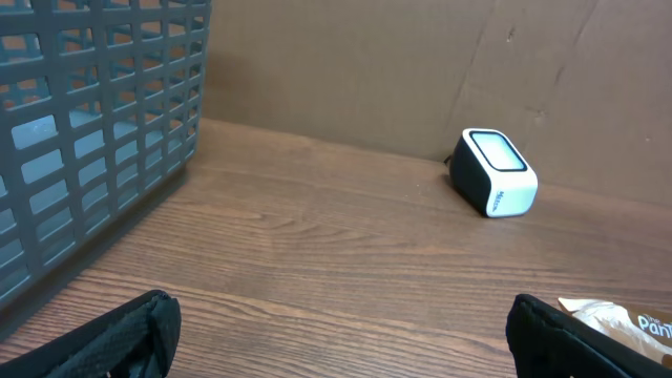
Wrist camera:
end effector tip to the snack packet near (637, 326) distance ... 0.359 meters
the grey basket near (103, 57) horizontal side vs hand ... left
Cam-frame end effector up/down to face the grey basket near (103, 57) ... up
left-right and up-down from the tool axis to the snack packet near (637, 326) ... right: 0.275 meters; down: 0.175 meters
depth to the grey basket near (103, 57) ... 0.221 meters
